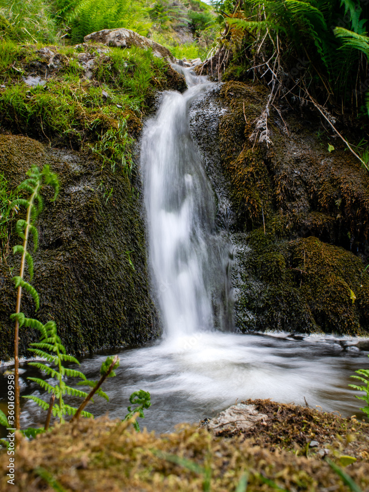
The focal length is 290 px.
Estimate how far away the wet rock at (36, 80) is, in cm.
394.9
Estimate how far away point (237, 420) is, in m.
1.417
